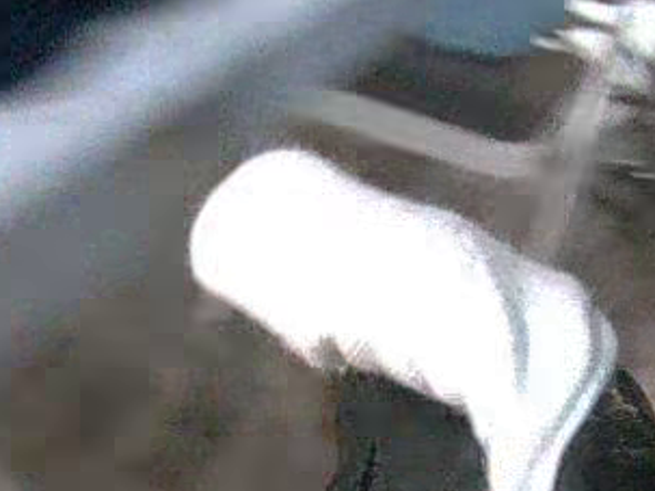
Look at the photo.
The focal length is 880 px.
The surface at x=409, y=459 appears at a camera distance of 6.9 cm.
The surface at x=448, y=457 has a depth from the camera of 6.9 cm.
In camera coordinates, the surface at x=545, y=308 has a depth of 7.5 cm.
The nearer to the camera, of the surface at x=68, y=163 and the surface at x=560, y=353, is the surface at x=560, y=353.
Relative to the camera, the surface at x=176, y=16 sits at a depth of 30.8 cm.
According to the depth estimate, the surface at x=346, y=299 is 8.4 cm from the camera.
